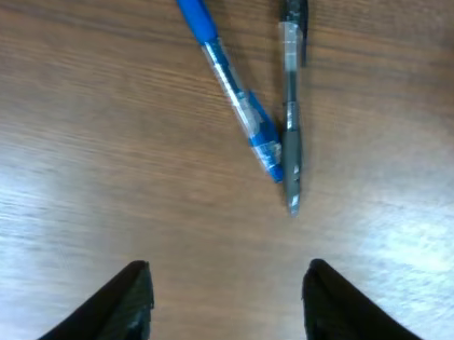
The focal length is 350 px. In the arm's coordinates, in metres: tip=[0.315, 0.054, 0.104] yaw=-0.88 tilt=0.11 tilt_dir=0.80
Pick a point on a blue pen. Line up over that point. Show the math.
Blue pen: pixel (258, 125)
Spot straight below the gripper: (233, 145)
Gap right in the picture ~ 0.014 m
Gap up in the picture ~ 0.012 m
Picture right, in the arm's axes = (cos(yaw), sin(yaw)) = (cos(-0.88), sin(-0.88)) = (0.637, -0.771)
Picture up, in the arm's axes = (-sin(yaw), cos(yaw)) = (0.771, 0.637)
Move = gap right * picture right + gap up * picture up = 0.014 * (0.637, -0.771) + 0.012 * (0.771, 0.637) = (0.018, -0.003) m
Target = tip + move = (0.315, 0.054) + (0.018, -0.003) = (0.333, 0.051) m
Distance to move = sqrt(0.018**2 + (-0.003)**2) = 0.018 m
Lined up already (within 0.02 m)? 0.018 < 0.02, so yes
